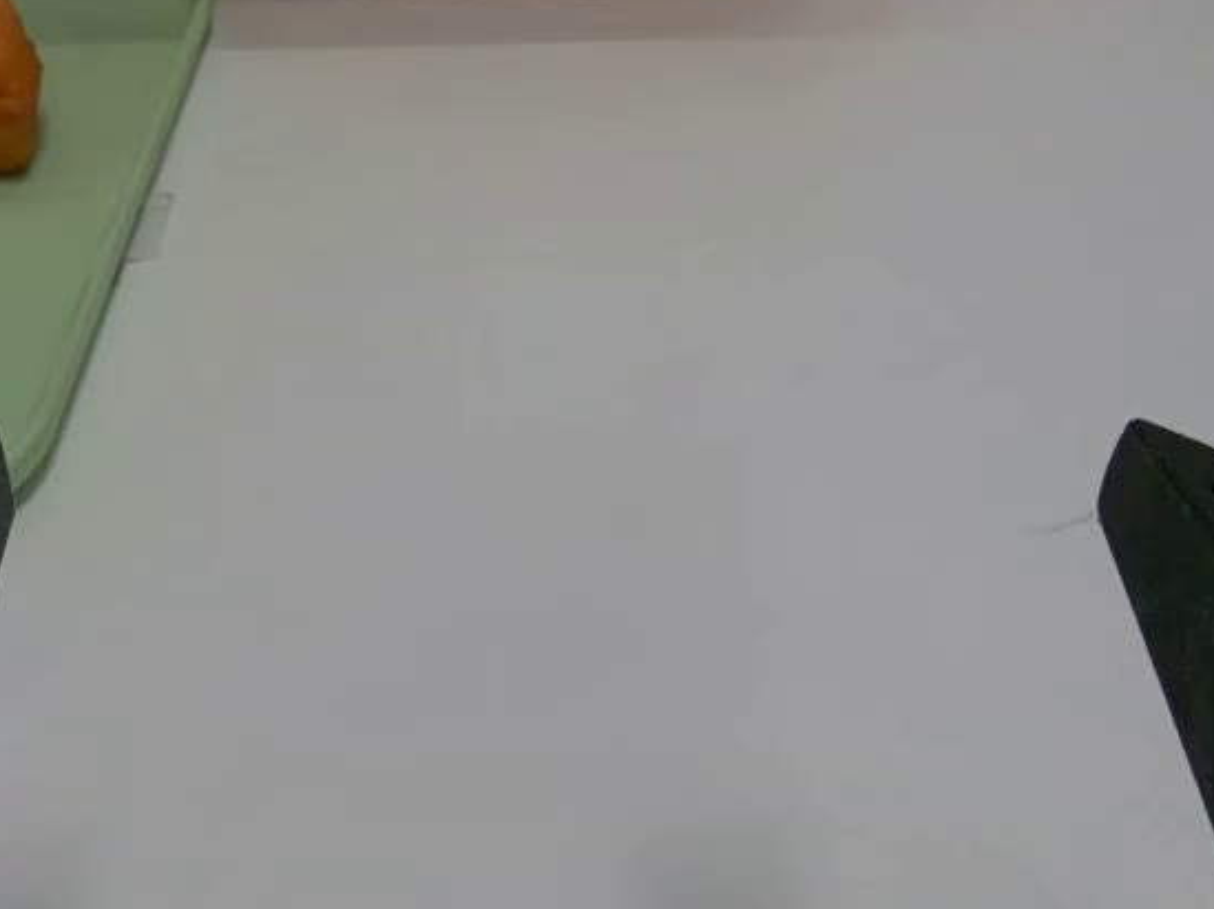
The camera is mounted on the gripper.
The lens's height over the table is 0.18 m.
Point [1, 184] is 0.00 m above the table.
